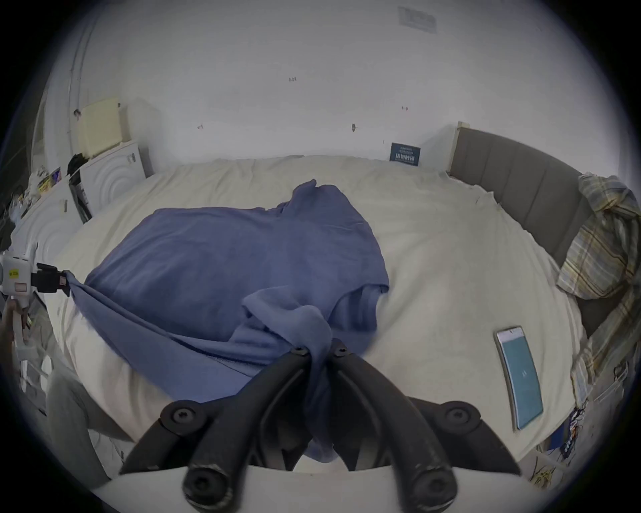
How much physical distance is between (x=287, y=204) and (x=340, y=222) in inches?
5.21

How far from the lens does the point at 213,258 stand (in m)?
0.30

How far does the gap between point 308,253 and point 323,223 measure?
0.09 metres

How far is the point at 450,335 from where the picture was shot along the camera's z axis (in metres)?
0.20

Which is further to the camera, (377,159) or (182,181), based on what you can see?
(377,159)

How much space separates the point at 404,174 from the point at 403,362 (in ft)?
2.38

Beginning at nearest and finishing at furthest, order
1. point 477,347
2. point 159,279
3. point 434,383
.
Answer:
1. point 434,383
2. point 477,347
3. point 159,279

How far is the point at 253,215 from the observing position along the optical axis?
0.40m

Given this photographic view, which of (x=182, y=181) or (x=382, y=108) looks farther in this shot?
(x=382, y=108)

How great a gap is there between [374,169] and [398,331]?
0.70m

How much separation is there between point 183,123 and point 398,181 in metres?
1.40

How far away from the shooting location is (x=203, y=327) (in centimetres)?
19.4

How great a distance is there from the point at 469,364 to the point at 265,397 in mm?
257

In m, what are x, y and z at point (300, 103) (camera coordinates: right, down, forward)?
(-0.109, -0.827, 0.804)

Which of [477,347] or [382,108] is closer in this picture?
[477,347]

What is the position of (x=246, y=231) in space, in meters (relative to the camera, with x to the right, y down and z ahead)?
(-0.146, -0.050, 0.355)

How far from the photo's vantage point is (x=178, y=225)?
0.37 m

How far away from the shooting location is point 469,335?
0.20m

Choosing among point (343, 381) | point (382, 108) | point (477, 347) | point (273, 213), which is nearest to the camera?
point (343, 381)

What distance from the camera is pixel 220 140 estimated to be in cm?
94.9

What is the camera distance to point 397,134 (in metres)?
0.85

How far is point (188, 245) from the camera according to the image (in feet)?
1.04

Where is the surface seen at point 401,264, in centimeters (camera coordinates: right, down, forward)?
(13.4, 1.2, 29.7)
